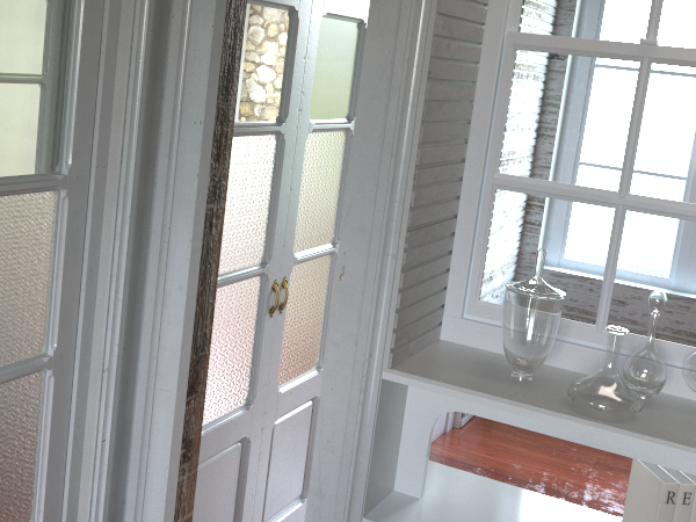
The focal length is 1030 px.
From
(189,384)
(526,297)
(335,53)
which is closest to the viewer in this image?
(526,297)

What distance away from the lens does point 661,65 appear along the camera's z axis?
7.50 feet

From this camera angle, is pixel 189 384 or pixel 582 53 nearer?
pixel 582 53

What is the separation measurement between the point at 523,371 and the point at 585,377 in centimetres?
15

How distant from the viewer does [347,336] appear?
2.27 meters

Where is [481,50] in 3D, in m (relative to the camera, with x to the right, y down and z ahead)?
(0.31, -0.49, 2.41)

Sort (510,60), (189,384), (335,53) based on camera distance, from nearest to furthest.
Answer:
(510,60) → (189,384) → (335,53)

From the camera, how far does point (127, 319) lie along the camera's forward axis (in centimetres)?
242

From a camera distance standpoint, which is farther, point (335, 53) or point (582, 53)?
point (335, 53)

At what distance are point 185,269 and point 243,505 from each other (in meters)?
1.20

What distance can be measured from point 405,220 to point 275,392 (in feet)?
4.49

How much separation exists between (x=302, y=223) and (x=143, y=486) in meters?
1.14

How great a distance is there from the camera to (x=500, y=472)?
4.99 m

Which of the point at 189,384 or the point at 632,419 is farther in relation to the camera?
the point at 189,384

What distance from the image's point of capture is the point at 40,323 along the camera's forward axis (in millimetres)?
2232

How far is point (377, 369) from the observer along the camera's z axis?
2.25 m

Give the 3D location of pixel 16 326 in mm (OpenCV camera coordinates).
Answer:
(-710, 142, 2163)

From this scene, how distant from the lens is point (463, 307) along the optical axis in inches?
99.1

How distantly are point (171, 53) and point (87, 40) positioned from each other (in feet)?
0.77

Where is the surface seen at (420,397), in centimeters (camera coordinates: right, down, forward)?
(17, 32, 243)

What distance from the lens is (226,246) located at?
2.94 meters

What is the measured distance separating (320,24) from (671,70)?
50.0 inches

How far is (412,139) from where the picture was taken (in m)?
2.16
